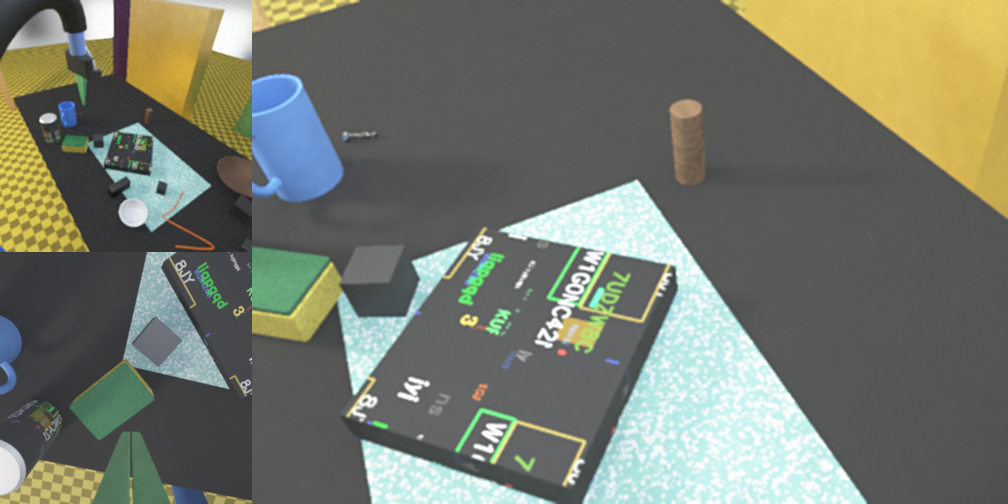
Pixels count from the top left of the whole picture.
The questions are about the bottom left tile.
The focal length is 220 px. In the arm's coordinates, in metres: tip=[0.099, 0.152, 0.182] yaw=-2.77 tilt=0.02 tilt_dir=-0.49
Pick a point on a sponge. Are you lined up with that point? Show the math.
Sponge: pixel (112, 400)
Where the gripper would land: (132, 365)
Gap right in the picture ≈ -0.025 m
Gap up in the picture ≈ -0.041 m
Picture right, in the arm's axes = (cos(yaw), sin(yaw)) = (cos(-2.77), sin(-2.77)) = (-0.932, -0.363)
Picture up, in the arm's axes = (-sin(yaw), cos(yaw)) = (0.363, -0.932)
Move = gap right * picture right + gap up * picture up = -0.025 * (-0.932, -0.363) + (-0.041) * (0.363, -0.932) = (0.008, 0.047) m
Target = tip + move = (0.099, 0.152) + (0.008, 0.047) = (0.107, 0.199) m
Distance to move = sqrt(0.008^2 + 0.047^2) = 0.048 m
Lined up (within 0.02 m)? 0.048 >= 0.02, so no
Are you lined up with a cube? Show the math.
Cube: pixel (156, 341)
Where the gripper would land: (132, 365)
Gap right in the picture ≈ 0.029 m
Gap up in the picture ≈ 0.036 m
Picture right, in the arm's axes = (cos(yaw), sin(yaw)) = (cos(-2.77), sin(-2.77)) = (-0.932, -0.363)
Picture up, in the arm's axes = (-sin(yaw), cos(yaw)) = (0.363, -0.932)
Move = gap right * picture right + gap up * picture up = 0.029 * (-0.932, -0.363) + 0.036 * (0.363, -0.932) = (-0.014, -0.044) m
Target = tip + move = (0.099, 0.152) + (-0.014, -0.044) = (0.085, 0.108) m
Distance to move = sqrt((-0.014)^2 + (-0.044)^2) = 0.046 m
Lined up (within 0.02 m)? 0.046 >= 0.02, so no
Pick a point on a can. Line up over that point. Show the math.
Can: pixel (11, 449)
Where the gripper would land: (132, 365)
Gap right in the picture ≈ -0.118 m
Gap up in the picture ≈ -0.063 m
Picture right, in the arm's axes = (cos(yaw), sin(yaw)) = (cos(-2.77), sin(-2.77)) = (-0.932, -0.363)
Picture up, in the arm's axes = (-sin(yaw), cos(yaw)) = (0.363, -0.932)
Move = gap right * picture right + gap up * picture up = -0.118 * (-0.932, -0.363) + (-0.063) * (0.363, -0.932) = (0.087, 0.102) m
Target = tip + move = (0.099, 0.152) + (0.087, 0.102) = (0.186, 0.254) m
Distance to move = sqrt(0.087^2 + 0.102^2) = 0.134 m
Lined up before moving (within 0.02 m)? 0.134 >= 0.02, so no
